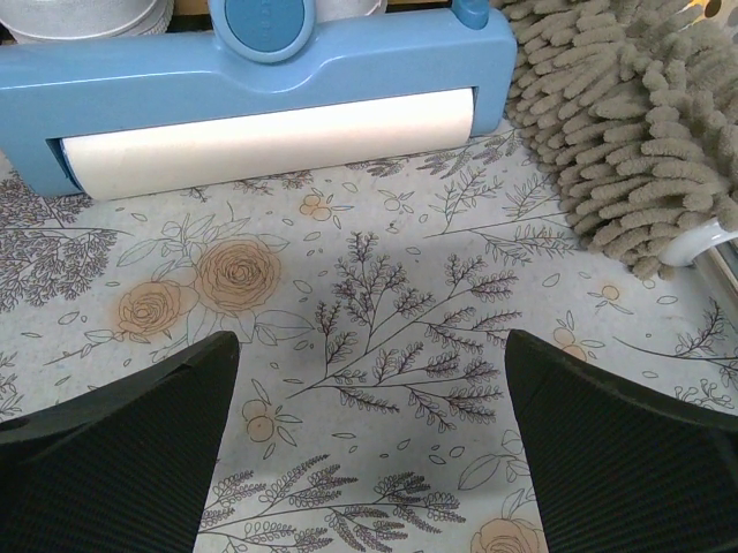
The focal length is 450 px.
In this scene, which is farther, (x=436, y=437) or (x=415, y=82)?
(x=415, y=82)

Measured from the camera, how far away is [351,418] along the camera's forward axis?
178mm

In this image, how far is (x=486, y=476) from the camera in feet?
0.564

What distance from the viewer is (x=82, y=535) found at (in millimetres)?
72

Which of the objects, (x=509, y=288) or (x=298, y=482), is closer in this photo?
(x=298, y=482)

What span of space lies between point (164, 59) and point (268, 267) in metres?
0.093

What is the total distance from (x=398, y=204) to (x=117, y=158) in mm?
130

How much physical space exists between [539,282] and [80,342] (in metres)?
0.204

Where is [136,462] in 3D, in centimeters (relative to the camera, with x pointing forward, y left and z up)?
(8.5, 4.5, -3.5)

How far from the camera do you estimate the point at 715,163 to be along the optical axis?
181 mm

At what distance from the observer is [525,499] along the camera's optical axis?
6.65 inches

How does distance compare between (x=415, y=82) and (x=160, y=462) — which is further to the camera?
(x=415, y=82)

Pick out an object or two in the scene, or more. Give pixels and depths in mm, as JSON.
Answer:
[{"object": "blue roller mop", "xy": [254, 98], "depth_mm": 187}]

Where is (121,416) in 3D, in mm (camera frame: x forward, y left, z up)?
(81, 46, -24)

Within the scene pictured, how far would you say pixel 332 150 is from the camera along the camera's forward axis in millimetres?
216

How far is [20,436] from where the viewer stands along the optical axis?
0.065 metres

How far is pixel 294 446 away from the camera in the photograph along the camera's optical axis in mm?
172

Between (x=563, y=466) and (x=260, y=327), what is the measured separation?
131 mm
